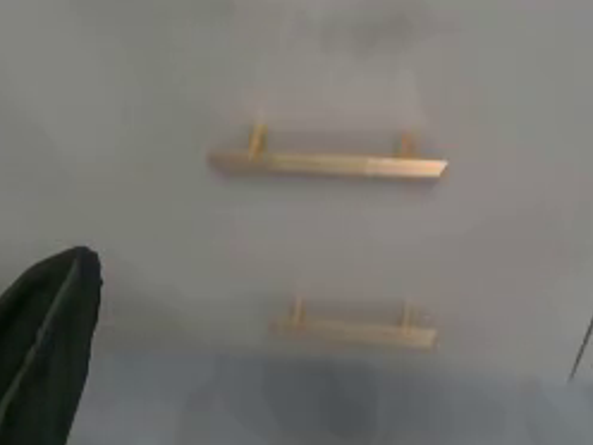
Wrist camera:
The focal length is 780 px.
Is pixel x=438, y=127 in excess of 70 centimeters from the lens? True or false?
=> False.
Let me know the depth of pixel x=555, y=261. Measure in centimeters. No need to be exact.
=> 55
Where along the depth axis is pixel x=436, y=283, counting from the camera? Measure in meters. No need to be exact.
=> 0.60
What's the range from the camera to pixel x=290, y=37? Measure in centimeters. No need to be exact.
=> 42
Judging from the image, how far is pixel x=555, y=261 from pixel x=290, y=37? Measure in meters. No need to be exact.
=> 0.26
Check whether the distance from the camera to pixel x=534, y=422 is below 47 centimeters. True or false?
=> False.
